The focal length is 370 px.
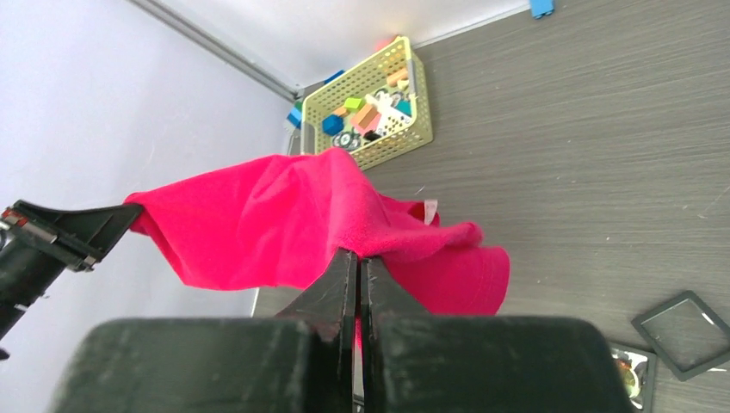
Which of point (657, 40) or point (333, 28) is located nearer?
point (657, 40)

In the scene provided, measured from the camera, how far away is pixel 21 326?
0.64 meters

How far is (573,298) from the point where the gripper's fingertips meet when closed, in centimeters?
44.5

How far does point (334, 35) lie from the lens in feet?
2.77

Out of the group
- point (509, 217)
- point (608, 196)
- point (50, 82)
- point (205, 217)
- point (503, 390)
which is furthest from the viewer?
point (50, 82)

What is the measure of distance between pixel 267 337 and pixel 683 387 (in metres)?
0.54

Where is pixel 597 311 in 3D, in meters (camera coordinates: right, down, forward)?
(0.290, 0.130, 0.464)

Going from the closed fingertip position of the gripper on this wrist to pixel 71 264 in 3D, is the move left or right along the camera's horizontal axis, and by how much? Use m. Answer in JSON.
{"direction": "left", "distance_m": 0.321}

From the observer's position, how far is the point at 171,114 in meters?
0.85

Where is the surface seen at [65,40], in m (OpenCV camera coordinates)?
(-0.575, -0.319, 0.703)

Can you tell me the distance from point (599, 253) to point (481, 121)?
0.29 m

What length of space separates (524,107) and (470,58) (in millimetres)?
166

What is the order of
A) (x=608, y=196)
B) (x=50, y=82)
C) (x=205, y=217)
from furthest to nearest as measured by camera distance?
(x=50, y=82), (x=608, y=196), (x=205, y=217)

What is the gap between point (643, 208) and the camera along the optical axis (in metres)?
0.46

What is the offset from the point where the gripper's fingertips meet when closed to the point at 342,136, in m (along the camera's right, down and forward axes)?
(-0.055, -0.183, 0.714)

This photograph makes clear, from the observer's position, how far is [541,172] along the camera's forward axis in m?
0.56

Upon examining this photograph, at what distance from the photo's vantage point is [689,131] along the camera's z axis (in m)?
0.46

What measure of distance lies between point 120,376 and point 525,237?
57.5 cm

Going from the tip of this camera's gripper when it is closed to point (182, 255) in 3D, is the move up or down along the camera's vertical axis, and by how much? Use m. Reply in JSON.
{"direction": "down", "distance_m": 0.043}

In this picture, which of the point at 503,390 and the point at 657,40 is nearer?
the point at 503,390

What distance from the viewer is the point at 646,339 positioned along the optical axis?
419 millimetres

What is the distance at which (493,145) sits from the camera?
0.62m

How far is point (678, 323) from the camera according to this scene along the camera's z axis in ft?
1.33

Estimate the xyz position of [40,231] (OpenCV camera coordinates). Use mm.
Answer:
(-346, 25, 390)

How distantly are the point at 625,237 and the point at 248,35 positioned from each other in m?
0.87

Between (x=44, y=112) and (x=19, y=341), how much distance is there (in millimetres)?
408

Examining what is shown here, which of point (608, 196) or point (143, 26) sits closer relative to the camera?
point (608, 196)
